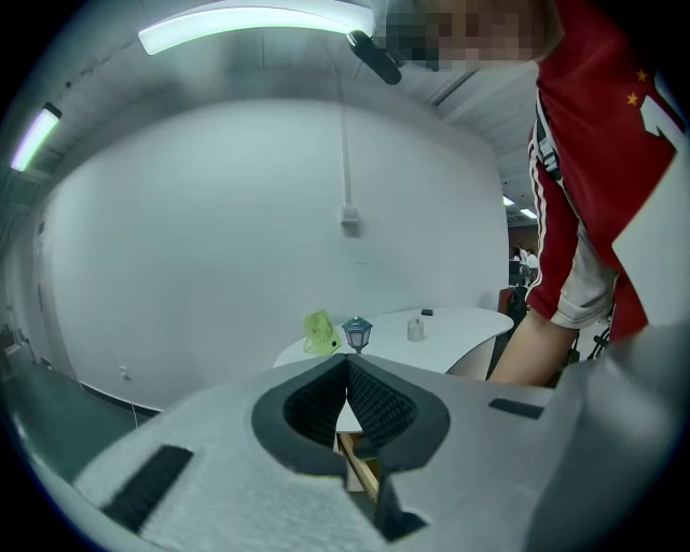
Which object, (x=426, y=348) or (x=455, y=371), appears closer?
(x=455, y=371)

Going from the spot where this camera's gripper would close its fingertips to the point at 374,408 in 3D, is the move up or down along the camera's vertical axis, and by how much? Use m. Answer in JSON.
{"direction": "down", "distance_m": 0.020}

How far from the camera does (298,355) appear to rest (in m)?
0.581

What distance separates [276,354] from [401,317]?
75.0 centimetres

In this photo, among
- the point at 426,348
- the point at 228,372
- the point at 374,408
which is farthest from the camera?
the point at 228,372

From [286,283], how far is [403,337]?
63.2 cm

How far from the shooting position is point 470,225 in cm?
119.4

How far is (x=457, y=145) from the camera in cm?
114.2

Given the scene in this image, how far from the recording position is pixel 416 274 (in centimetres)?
104.0

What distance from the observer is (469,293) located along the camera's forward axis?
1.224 metres

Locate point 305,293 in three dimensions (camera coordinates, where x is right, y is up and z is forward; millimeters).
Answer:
(-212, -104, 852)

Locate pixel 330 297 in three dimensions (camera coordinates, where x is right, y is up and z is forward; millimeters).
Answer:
(-82, -126, 890)

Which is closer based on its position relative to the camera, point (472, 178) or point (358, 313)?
point (358, 313)

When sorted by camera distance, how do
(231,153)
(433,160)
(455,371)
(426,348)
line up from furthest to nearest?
(433,160)
(231,153)
(426,348)
(455,371)

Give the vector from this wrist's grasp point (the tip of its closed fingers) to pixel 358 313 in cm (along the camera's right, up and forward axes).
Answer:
(7.0, -17.6, 83.1)

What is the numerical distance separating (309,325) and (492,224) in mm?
1938

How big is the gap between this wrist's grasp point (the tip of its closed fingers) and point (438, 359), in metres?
0.535

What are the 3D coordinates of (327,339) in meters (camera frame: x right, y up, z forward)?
(-0.069, -0.249, 0.597)

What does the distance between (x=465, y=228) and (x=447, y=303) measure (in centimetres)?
65.9

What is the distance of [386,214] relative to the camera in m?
0.955

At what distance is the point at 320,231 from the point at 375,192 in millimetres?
426

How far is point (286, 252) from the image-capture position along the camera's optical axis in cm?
81.4

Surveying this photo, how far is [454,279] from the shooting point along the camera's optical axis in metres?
1.152

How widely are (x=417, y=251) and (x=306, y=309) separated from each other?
31.38 inches

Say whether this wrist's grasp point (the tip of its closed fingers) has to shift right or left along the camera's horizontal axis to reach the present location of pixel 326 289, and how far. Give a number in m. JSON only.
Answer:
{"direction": "left", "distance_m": 0.113}

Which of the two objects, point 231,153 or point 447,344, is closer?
point 447,344

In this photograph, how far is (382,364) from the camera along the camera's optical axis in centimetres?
9.2
